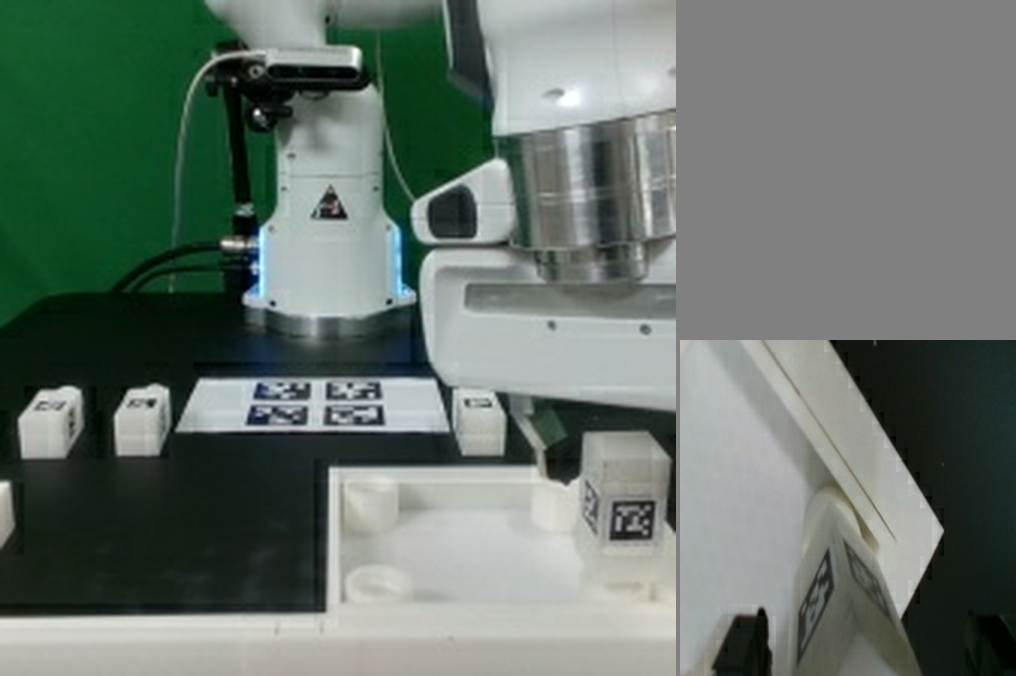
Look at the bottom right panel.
Depth-wise, of the surface at column 770, row 645 and the surface at column 811, row 357, the nearer is the surface at column 811, row 357.
Measured from the camera, the farther of the leg at column 838, row 588 and the surface at column 989, row 374 is the surface at column 989, row 374.
Between the surface at column 895, row 553 and the surface at column 919, row 485, the one that comes first in depth is the surface at column 895, row 553.
